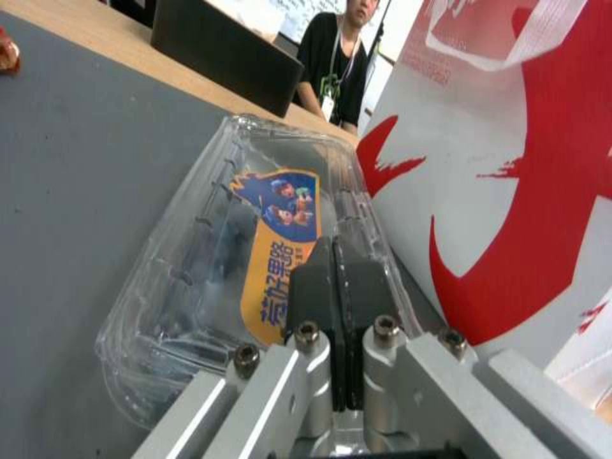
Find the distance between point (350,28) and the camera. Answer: about 1801mm
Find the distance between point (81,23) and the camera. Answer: about 366mm
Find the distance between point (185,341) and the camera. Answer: about 148mm
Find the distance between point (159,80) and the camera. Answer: about 355mm
